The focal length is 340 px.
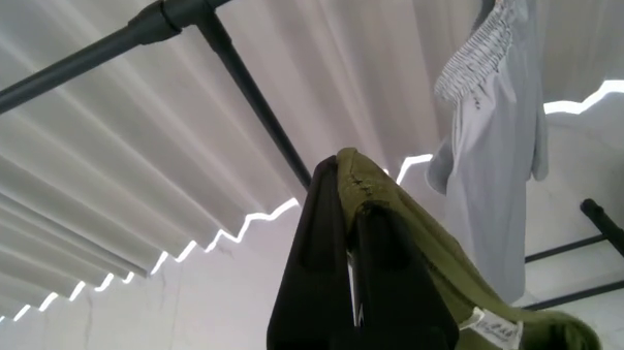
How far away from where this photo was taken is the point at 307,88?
1148 mm

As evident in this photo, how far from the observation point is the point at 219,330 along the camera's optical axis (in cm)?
135.5

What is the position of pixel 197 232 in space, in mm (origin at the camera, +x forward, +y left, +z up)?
(1594, 544, -276)

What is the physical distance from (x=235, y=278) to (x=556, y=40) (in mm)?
1527

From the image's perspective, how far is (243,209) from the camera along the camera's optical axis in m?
1.556

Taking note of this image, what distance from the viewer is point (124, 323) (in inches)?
61.45

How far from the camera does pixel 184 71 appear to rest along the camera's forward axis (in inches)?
40.88

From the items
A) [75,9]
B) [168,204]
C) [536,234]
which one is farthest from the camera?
[168,204]

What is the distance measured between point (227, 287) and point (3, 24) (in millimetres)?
1153

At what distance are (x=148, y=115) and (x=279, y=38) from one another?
0.520m

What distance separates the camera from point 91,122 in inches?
43.47

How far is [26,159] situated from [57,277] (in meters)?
0.805

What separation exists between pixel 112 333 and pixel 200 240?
589 millimetres

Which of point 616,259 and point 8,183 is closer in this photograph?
point 616,259

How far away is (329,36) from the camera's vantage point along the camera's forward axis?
40.39 inches

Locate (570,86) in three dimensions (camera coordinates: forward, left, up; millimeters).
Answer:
(1275, -996, 343)

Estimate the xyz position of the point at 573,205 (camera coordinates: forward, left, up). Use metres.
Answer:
(1.132, -0.895, -0.106)

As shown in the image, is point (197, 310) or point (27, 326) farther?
point (27, 326)

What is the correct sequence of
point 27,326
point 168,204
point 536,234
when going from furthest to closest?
1. point 27,326
2. point 168,204
3. point 536,234

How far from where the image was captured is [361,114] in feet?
4.117

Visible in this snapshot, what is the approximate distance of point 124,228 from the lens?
4.880ft

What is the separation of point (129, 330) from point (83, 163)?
32.40 inches

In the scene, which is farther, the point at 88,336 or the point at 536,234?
the point at 88,336
